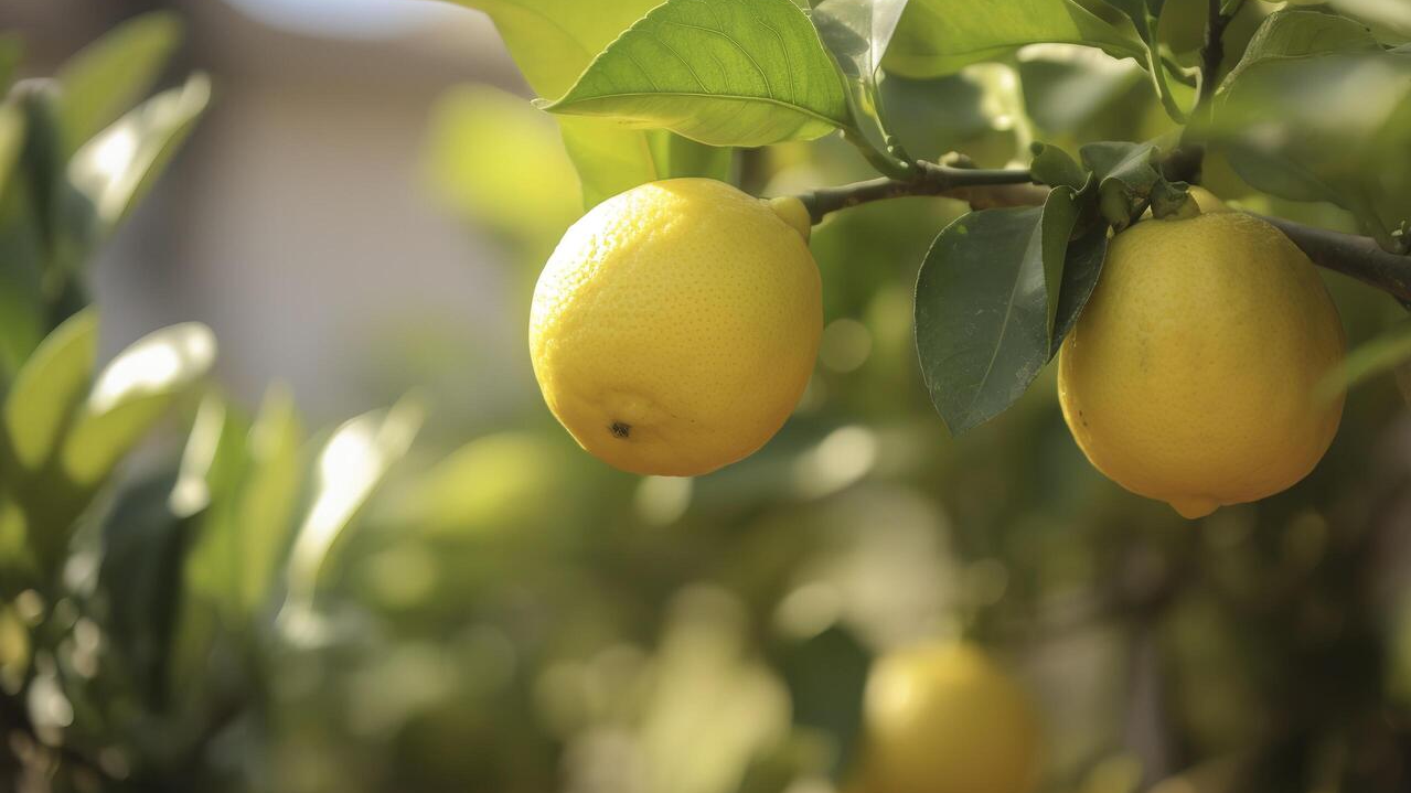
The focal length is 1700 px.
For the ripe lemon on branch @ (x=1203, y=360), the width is 6.8 cm.
